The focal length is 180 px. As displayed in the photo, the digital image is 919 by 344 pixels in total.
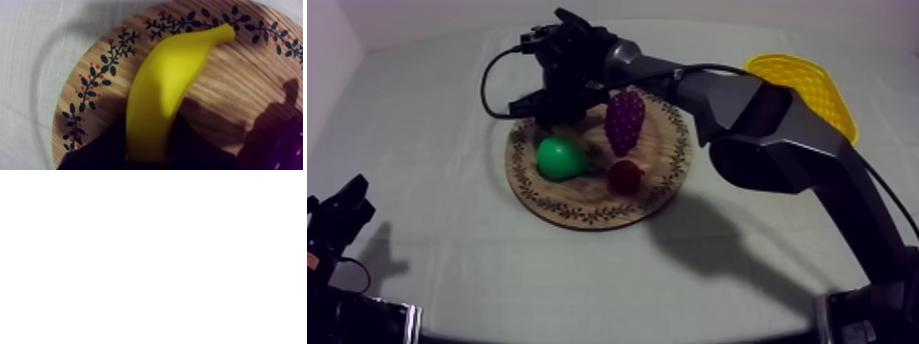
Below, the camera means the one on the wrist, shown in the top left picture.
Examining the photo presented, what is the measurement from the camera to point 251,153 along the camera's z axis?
0.119 meters

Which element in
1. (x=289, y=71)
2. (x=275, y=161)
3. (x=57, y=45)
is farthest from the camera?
(x=57, y=45)

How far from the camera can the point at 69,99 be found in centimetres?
13.4

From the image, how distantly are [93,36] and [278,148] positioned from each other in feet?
0.545

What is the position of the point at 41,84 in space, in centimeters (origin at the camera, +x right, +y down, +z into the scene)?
(-11.7, -0.1, 15.0)

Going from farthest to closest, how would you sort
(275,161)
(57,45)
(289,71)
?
(57,45), (289,71), (275,161)

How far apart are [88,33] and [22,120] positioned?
13.3 cm

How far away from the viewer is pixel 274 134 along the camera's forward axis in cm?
10.2

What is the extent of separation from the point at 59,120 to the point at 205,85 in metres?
0.127

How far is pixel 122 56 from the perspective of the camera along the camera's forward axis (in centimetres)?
12.5

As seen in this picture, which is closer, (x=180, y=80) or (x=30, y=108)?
(x=180, y=80)

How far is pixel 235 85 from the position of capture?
0.405 ft

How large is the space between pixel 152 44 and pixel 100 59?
41mm

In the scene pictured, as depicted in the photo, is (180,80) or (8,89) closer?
(180,80)

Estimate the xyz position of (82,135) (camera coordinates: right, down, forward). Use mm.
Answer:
(-64, 44, 139)

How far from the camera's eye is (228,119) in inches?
5.08

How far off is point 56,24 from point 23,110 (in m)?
0.106

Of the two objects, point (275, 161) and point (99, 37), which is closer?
point (275, 161)

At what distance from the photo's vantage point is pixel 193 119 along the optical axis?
0.132 m

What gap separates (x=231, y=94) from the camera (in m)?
0.125

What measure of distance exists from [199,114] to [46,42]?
0.511 feet

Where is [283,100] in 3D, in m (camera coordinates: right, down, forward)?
(0.107, 0.013, 0.119)

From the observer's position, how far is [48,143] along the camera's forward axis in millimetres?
158
